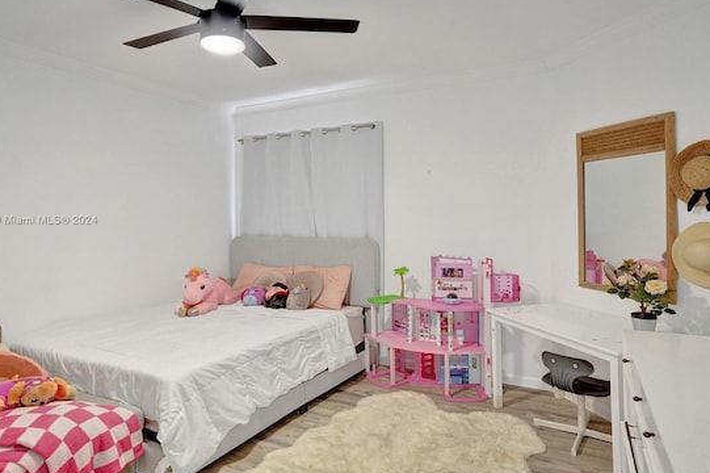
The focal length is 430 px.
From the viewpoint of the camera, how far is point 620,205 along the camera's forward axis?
2853 millimetres

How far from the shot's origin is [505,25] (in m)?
2.69

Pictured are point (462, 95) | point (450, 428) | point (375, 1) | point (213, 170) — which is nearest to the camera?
point (375, 1)

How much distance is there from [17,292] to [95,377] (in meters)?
1.09

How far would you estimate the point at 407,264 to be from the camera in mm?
3943

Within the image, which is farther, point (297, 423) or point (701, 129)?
point (297, 423)

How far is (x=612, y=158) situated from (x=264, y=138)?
3.19 m

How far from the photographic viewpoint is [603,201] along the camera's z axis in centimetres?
296

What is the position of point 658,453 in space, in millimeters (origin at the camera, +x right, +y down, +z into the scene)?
(853, 610, 1243)

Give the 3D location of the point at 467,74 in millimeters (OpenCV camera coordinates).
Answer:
(947, -1365, 3566)

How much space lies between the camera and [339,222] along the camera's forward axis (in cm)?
420

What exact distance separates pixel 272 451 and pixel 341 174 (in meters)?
2.48

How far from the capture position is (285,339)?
2930 mm

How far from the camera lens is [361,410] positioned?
3.07 metres

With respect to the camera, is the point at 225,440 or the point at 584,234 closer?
the point at 225,440

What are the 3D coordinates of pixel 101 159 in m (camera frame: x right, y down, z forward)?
(-2.06, -0.63, 3.43)

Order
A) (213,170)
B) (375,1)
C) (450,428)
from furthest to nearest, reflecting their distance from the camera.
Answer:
1. (213,170)
2. (450,428)
3. (375,1)

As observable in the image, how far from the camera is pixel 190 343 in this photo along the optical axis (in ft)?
8.80

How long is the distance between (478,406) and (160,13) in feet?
10.9

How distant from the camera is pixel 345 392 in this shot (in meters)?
3.46

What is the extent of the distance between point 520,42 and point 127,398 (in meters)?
3.31

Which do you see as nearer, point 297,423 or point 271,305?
point 297,423

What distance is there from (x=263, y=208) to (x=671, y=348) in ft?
12.0
